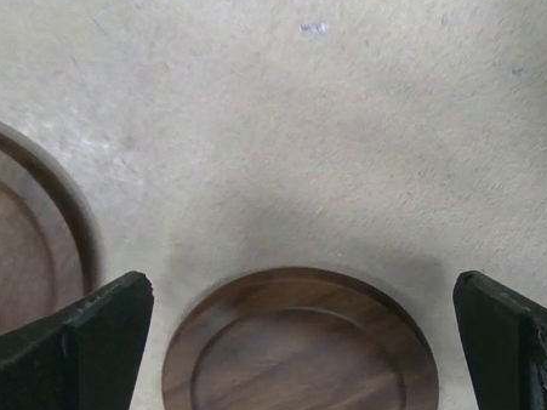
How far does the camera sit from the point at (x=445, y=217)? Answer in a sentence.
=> Seen from the camera, the point at (x=445, y=217) lies at a depth of 0.152 m.
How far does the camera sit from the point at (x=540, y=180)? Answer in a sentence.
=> Seen from the camera, the point at (x=540, y=180) lies at a depth of 0.145 m.
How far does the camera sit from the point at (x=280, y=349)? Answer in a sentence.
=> Seen from the camera, the point at (x=280, y=349) lies at a depth of 0.166 m.
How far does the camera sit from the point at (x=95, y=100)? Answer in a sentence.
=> Seen from the camera, the point at (x=95, y=100) lies at a depth of 0.152 m.
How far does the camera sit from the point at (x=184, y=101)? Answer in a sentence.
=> Seen from the camera, the point at (x=184, y=101) lies at a depth of 0.149 m.
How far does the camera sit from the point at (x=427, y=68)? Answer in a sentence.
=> Seen from the camera, the point at (x=427, y=68) lies at a depth of 0.140 m.
